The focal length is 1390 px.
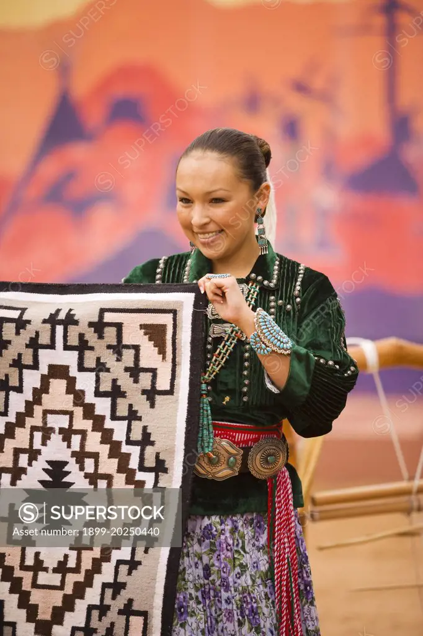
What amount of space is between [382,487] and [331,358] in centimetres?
245

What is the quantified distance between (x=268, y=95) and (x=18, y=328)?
4.49m

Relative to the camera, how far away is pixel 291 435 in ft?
14.2

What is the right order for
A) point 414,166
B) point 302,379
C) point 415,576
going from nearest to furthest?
point 302,379, point 415,576, point 414,166

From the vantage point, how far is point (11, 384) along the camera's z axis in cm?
301

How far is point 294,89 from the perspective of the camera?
7.29m

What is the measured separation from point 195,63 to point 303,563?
4561 mm

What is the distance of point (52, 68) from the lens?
24.0ft

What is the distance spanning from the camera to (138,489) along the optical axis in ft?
9.55

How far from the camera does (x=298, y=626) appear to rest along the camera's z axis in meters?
2.96

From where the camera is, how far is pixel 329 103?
7.30 metres

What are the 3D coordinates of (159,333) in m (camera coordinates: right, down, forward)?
(-0.11, 0.03, 2.95)

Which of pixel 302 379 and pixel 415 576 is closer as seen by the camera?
pixel 302 379

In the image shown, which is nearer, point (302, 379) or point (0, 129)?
point (302, 379)

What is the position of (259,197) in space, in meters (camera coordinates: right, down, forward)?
(0.11, -0.28, 3.20)

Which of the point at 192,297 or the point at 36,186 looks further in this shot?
the point at 36,186

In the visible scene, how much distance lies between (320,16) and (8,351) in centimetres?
455

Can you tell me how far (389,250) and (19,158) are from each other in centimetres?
205

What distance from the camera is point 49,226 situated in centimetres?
748

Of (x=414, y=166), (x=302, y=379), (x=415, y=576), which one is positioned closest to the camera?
(x=302, y=379)

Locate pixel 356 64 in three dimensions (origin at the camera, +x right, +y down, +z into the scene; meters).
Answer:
(0.75, -1.31, 7.17)

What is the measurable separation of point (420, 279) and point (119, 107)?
74.1 inches

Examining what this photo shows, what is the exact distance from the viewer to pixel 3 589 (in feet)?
9.72
